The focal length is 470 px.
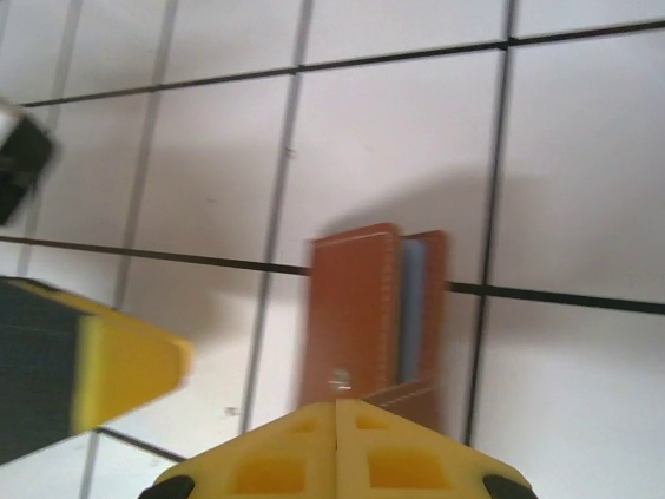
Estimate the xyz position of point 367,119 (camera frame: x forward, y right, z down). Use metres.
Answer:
(0.212, 0.016, -0.059)

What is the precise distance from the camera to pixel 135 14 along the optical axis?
0.299 meters

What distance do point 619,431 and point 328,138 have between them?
0.162 meters

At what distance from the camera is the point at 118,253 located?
27.1 centimetres

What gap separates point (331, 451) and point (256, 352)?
0.154 meters

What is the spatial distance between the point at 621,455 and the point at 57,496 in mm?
287

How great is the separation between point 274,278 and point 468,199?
9.5 cm

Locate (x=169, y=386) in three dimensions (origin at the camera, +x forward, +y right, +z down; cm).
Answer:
(15.7, -5.6, 4.7)

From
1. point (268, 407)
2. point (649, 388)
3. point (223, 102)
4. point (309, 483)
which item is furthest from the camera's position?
point (223, 102)

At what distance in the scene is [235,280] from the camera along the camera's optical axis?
0.230 metres

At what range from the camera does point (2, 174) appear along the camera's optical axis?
17.2cm

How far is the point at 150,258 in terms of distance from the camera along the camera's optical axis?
25.8cm

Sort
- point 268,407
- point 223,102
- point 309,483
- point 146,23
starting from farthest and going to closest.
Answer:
point 146,23
point 223,102
point 268,407
point 309,483

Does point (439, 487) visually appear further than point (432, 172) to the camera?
No

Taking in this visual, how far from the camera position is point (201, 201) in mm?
248

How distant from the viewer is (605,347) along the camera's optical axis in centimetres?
15.8

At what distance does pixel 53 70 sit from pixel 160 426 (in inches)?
10.45

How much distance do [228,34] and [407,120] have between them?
124 mm

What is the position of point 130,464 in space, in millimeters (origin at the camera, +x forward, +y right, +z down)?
(242, -107, 114)

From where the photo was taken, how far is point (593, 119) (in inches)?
6.71

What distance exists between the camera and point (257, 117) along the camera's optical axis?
24.0 cm

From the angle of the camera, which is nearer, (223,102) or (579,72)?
(579,72)
